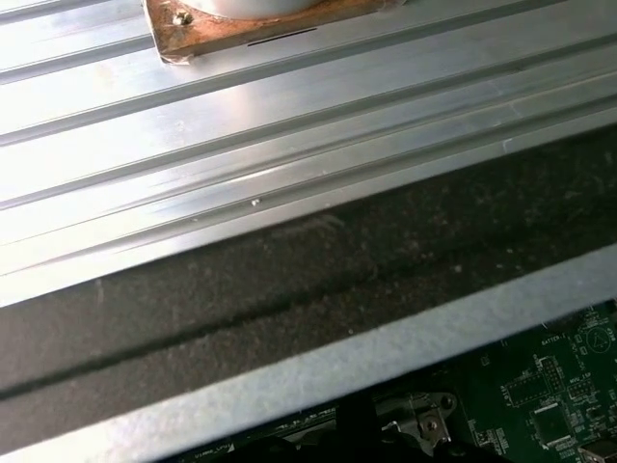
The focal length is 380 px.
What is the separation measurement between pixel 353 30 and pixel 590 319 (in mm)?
212

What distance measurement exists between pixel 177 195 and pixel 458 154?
165 millimetres

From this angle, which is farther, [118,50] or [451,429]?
[118,50]

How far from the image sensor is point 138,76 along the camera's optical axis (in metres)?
0.226

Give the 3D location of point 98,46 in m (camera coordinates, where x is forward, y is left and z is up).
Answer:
(0.229, 0.128, 0.115)

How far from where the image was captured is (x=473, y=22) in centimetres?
24.3

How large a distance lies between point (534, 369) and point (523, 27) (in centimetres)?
21.1

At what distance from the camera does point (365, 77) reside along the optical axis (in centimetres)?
23.3

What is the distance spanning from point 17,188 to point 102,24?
111mm

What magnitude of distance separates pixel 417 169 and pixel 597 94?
0.127 m

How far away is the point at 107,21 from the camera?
23.2 cm

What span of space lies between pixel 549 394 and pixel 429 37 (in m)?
0.215

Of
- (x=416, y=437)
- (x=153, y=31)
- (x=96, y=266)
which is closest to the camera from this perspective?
(x=416, y=437)

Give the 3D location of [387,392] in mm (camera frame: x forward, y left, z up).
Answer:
(179, -37, -73)

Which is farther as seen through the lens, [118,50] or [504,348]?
[118,50]

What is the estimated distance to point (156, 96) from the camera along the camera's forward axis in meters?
0.224

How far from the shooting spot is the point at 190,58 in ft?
0.749

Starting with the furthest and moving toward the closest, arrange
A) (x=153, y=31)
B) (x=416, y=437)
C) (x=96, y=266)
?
(x=153, y=31) → (x=96, y=266) → (x=416, y=437)

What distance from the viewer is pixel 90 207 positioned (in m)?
0.211

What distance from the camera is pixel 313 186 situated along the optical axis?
21.8cm

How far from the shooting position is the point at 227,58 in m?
0.230

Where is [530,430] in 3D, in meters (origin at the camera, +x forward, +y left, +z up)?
(0.180, -0.106, -0.093)

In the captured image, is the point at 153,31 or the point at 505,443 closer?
the point at 505,443
